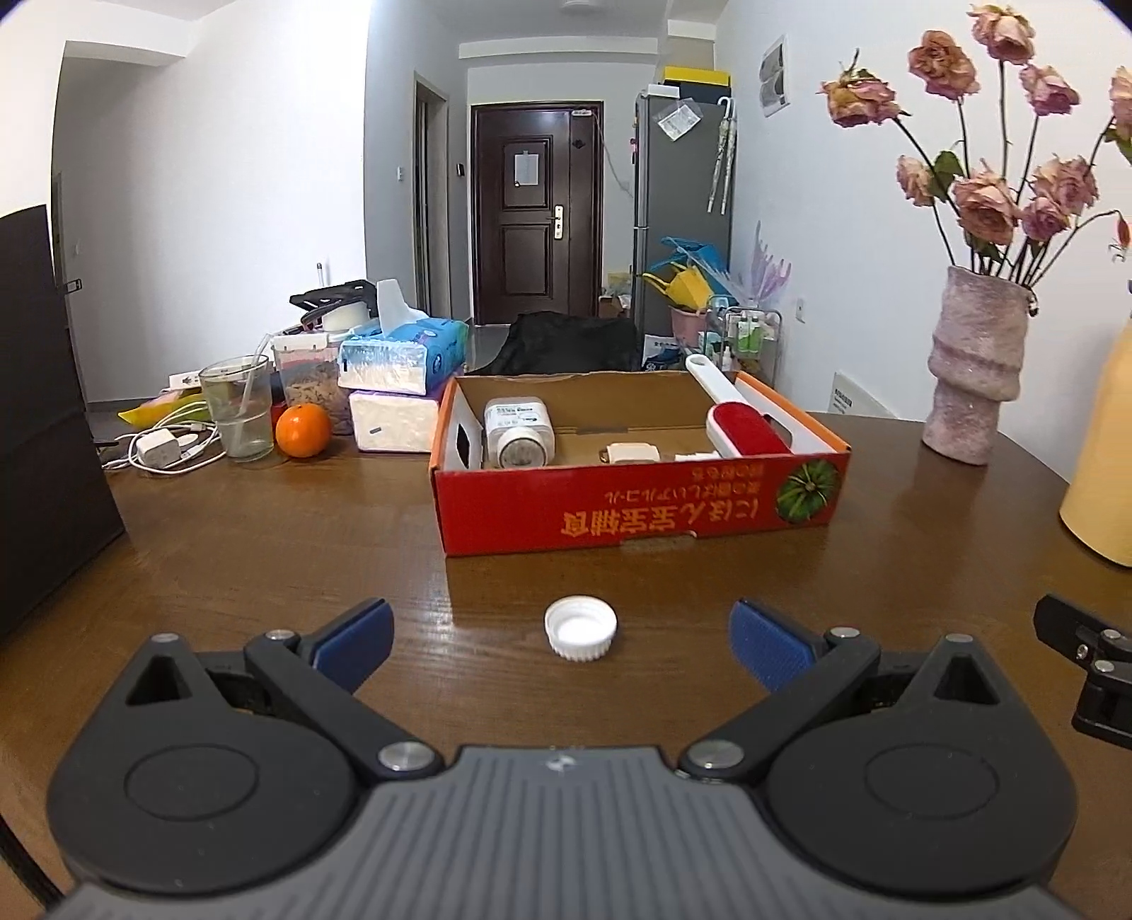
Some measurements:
If you slide a card upward over the picture from the bottom, which of the white handle or the white bottle cap seen at (581, 627) disappears sooner?
Answer: the white bottle cap
Measuring each object's horizontal distance from the right edge of the image, which is closer, the white handle or the white pill bottle seen at (518, 432)?
Answer: the white handle
If I crop a thin strip at a time from the left side, which of the white pill bottle seen at (518, 432) or the white handle stays in the picture longer?
Answer: the white handle
